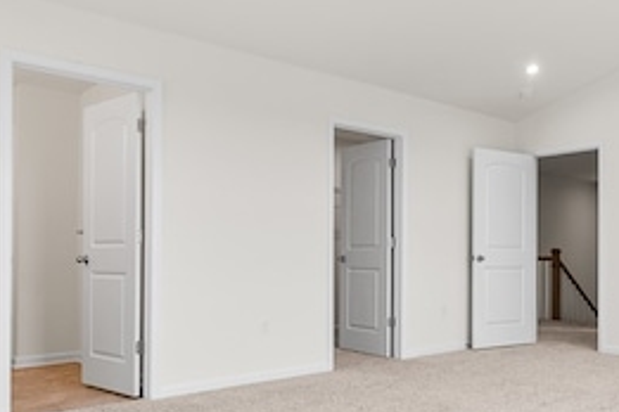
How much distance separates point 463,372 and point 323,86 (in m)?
2.51

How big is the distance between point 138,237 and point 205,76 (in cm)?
118

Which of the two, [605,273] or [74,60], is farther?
[605,273]

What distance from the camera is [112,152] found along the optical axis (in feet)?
16.7

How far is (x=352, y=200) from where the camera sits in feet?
22.2

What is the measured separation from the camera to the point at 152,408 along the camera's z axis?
4.22 m

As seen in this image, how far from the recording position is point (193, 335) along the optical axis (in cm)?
477

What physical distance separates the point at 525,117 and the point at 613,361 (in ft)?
9.03

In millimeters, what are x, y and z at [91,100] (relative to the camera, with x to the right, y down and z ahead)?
(-1688, -814, 5986)

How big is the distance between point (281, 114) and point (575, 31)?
93.6 inches

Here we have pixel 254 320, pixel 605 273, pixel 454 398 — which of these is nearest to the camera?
pixel 454 398

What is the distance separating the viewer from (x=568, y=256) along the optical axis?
10.3 meters

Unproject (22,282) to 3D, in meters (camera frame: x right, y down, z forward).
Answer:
(-2.41, 0.70, 6.40)

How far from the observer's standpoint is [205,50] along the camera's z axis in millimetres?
4953

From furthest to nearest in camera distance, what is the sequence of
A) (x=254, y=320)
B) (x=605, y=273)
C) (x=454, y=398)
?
1. (x=605, y=273)
2. (x=254, y=320)
3. (x=454, y=398)

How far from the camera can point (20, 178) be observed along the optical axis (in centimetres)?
642

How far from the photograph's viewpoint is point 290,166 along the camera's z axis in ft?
17.5

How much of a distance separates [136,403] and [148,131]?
1725mm

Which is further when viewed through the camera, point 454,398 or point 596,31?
point 596,31

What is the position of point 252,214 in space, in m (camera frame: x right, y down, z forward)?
(-0.38, 0.08, 5.11)

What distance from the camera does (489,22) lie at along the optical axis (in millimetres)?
4997

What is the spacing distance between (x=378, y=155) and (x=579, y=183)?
5.48m

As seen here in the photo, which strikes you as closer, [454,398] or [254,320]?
[454,398]
